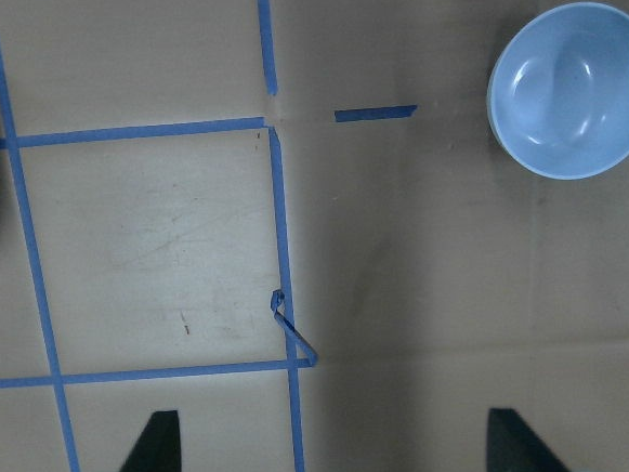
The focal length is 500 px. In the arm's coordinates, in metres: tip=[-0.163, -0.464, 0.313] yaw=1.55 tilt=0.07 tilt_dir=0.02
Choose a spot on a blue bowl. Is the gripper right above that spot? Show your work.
Blue bowl: pixel (565, 89)
Going straight down, the gripper lands at: (311, 235)
Gap right in the image ≈ 0.222 m
Gap up in the image ≈ 0.127 m
Image right, in the arm's axes = (cos(yaw), sin(yaw)) = (cos(1.55), sin(1.55)) = (0.021, 1.000)
Image up, in the arm's axes = (-sin(yaw), cos(yaw)) = (-1.000, 0.021)
Move = gap right · image right + gap up · image up = 0.222 · (0.021, 1.000) + 0.127 · (-1.000, 0.021) = (-0.122, 0.225) m
Goal = tip + move = (-0.163, -0.464) + (-0.122, 0.225) = (-0.285, -0.239) m
Length of the move = √((-0.122)² + 0.225²) = 0.256 m
Lined up (within 0.02 m)? 0.256 ≥ 0.02, so no
